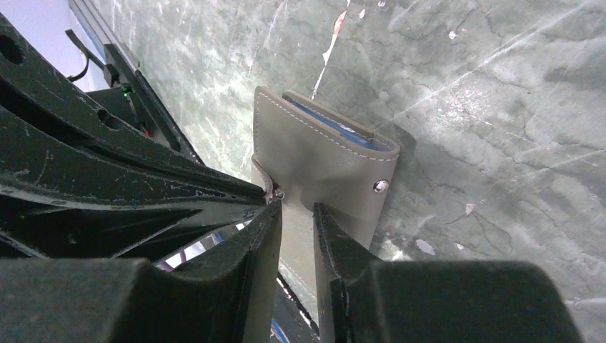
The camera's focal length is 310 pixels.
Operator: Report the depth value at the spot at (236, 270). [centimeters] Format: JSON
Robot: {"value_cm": 6.8}
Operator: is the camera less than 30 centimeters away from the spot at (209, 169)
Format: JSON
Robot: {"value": true}
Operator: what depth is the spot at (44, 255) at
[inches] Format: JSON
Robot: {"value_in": 3.8}
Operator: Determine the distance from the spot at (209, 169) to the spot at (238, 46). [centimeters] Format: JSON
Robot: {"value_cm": 8.9}
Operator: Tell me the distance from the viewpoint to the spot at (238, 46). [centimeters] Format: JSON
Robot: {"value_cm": 18.6}
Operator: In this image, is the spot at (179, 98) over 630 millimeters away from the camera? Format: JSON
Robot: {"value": false}
